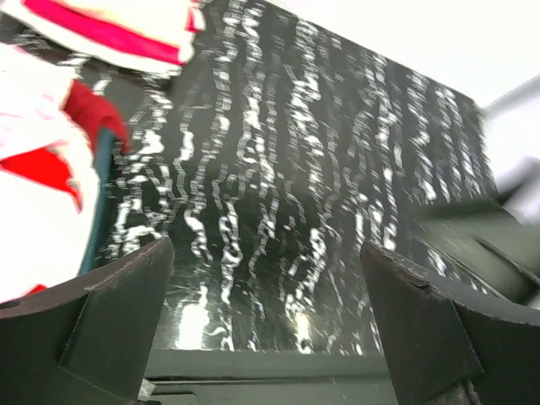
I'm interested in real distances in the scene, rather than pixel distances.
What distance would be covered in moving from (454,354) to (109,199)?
462 mm

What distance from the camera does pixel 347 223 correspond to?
62.0cm

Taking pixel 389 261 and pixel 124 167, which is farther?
pixel 124 167

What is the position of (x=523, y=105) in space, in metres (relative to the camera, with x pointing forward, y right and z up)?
(0.919, 0.713, 0.284)

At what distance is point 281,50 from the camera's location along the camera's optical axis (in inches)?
26.92

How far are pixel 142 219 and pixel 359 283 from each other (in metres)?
0.38

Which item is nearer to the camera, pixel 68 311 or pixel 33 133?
pixel 68 311

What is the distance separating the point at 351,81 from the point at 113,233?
1.960 feet

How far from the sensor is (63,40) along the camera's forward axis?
47.5 cm

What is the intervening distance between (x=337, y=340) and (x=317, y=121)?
41.4cm

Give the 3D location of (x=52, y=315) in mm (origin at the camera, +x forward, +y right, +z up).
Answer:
(64, -43, -22)

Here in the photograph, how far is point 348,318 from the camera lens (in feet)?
1.84

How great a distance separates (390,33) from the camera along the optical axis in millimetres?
777

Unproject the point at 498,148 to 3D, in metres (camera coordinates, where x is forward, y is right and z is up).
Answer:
(0.964, 0.672, 0.168)

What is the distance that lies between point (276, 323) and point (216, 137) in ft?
1.03

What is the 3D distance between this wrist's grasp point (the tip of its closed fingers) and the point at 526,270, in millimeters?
195

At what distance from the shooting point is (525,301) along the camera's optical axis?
0.743 ft

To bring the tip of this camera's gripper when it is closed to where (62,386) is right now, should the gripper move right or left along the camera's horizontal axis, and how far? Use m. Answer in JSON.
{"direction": "left", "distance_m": 0.043}

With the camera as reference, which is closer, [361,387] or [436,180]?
[361,387]

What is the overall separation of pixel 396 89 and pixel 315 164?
0.36 metres

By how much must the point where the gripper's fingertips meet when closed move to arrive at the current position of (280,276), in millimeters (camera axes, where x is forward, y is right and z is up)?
(380, 17, -94)

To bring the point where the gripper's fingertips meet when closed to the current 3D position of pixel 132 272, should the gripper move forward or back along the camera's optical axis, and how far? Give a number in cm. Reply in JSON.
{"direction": "back", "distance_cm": 4.7}

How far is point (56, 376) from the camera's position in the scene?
6.6 cm

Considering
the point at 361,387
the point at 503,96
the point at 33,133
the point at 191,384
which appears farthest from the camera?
the point at 503,96

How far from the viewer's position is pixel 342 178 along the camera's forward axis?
2.126 ft

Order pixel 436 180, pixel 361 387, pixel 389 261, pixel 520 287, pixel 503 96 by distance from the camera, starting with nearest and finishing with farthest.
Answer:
pixel 389 261
pixel 520 287
pixel 361 387
pixel 436 180
pixel 503 96

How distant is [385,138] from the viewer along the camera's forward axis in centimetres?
74.0
